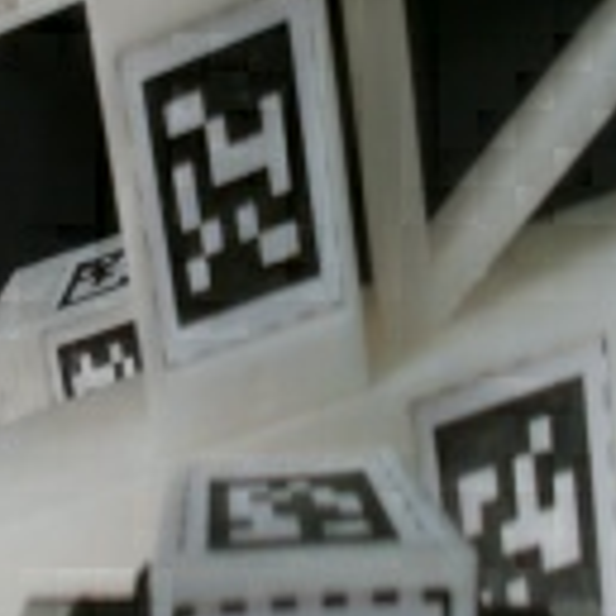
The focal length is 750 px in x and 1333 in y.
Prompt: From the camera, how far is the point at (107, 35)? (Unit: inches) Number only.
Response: 4.3

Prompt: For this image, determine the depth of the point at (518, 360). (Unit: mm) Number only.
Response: 122

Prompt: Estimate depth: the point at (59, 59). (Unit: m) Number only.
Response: 0.194

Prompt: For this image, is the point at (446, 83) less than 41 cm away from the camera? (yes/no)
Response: yes

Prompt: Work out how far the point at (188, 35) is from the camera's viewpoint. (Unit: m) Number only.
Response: 0.108

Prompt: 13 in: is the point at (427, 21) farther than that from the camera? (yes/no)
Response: no

